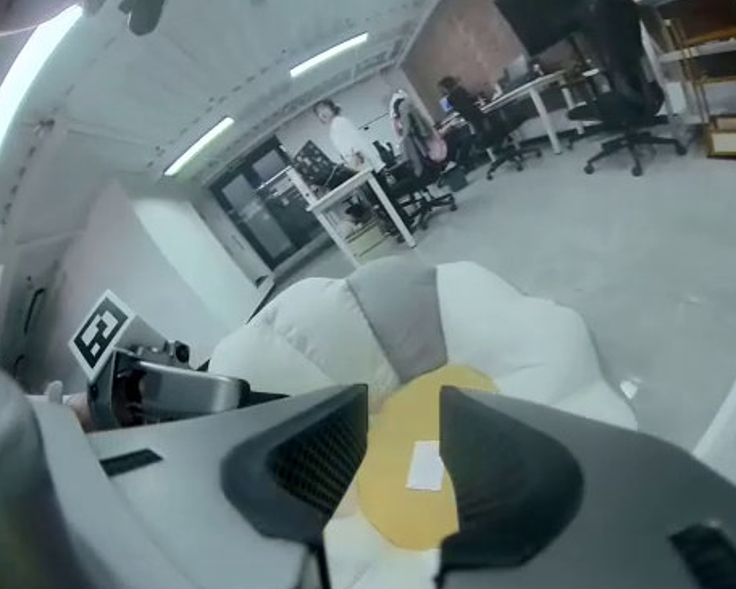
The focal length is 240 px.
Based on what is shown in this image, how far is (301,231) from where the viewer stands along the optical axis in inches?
193.20

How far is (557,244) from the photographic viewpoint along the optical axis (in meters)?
0.893

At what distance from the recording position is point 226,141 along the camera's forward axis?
362.8 cm

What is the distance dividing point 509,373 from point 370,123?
511.7 cm

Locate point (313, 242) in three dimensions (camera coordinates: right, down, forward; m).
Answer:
(-1.142, -1.063, 5.018)

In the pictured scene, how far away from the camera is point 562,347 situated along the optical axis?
1.079ft

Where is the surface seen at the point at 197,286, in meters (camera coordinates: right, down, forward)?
(-2.383, -0.074, 3.138)

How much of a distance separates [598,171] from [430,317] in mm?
1680

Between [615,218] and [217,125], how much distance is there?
4081 millimetres

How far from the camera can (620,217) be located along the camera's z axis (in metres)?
0.712

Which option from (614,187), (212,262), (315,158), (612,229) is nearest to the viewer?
(612,229)

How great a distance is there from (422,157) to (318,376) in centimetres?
210.3

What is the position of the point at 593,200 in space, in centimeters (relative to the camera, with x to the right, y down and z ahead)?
(119.9, -49.1, 91.5)

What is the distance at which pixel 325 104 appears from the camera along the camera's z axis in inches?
77.42

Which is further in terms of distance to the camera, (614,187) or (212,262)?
(212,262)

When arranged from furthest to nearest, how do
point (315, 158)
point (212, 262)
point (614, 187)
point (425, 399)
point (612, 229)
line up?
1. point (212, 262)
2. point (315, 158)
3. point (614, 187)
4. point (612, 229)
5. point (425, 399)

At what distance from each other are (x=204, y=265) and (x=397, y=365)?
3943mm

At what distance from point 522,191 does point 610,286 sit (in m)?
1.358

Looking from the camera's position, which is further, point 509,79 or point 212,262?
point 212,262

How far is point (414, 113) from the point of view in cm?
178.3

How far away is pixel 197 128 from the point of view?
2.817 metres

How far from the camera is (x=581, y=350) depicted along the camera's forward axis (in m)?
0.321

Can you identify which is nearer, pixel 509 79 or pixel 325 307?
pixel 325 307
